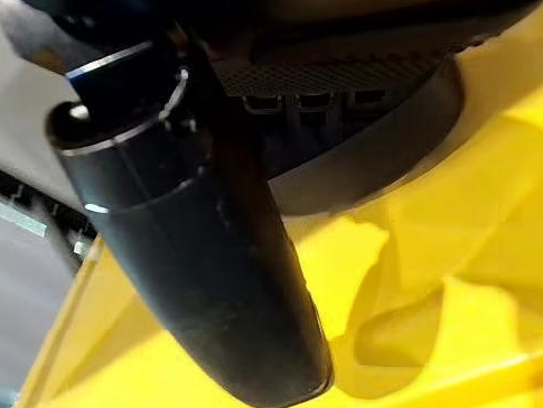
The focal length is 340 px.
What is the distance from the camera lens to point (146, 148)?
54mm

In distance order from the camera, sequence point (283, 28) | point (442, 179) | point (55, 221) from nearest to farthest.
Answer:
point (283, 28) → point (442, 179) → point (55, 221)

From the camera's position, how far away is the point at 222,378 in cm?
7.8

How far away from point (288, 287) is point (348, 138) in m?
0.097

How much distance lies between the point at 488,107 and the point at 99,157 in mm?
165

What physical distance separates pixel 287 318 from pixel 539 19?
0.190m

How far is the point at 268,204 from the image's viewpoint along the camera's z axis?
71 mm

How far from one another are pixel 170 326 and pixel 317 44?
0.198 ft

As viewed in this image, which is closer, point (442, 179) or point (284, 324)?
point (284, 324)

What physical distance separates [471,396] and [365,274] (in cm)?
5.8

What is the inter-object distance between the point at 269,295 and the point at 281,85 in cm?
4.5

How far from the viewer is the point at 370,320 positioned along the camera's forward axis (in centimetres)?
13.5

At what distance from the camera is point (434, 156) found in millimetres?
156

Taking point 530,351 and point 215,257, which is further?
point 530,351

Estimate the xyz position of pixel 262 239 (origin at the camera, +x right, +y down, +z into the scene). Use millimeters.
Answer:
(-2, 7, 67)

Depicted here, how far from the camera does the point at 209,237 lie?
61mm

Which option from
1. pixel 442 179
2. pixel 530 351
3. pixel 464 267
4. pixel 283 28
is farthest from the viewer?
pixel 442 179

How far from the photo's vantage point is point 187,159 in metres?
0.057

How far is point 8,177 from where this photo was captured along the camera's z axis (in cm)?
58.3

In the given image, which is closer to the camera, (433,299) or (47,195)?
(433,299)

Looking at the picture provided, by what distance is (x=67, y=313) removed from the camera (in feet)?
1.530

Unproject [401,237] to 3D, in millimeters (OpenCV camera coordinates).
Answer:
(57, 14, 147)

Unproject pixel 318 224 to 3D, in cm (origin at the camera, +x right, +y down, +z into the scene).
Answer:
(2.6, 1.1, 18.6)
